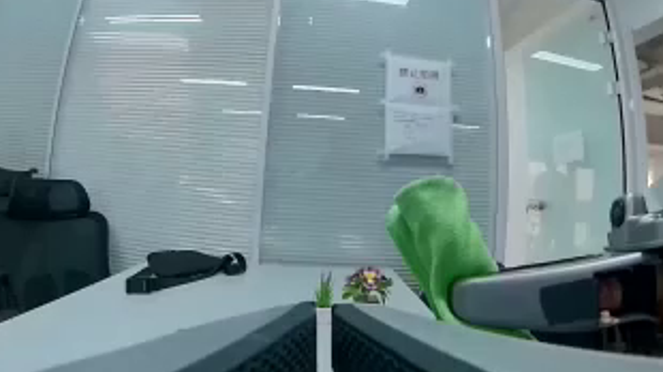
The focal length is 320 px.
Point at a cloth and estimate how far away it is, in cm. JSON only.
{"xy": [435, 240], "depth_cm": 17.4}
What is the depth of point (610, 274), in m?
0.114
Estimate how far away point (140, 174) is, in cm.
133.1
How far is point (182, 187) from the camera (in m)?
1.333
